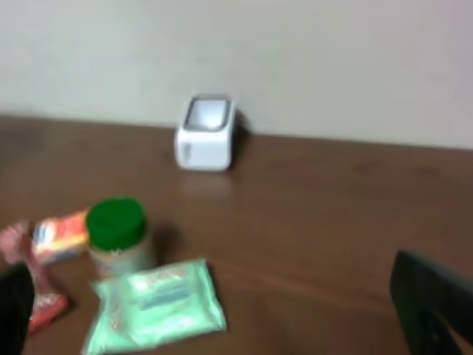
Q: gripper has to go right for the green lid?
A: nope
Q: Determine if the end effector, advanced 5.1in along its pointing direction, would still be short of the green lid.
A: yep
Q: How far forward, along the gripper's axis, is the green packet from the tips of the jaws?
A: 6.8in
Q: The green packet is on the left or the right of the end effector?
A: left
